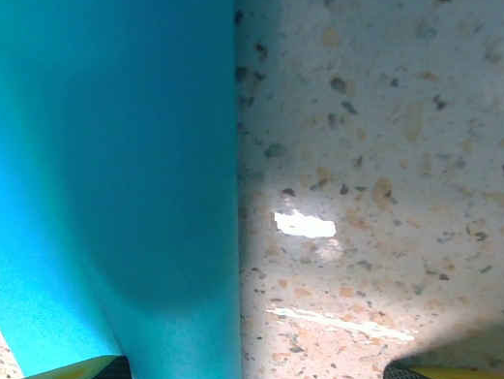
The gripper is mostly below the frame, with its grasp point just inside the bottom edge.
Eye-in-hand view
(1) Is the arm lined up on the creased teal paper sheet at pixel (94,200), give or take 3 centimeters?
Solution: no
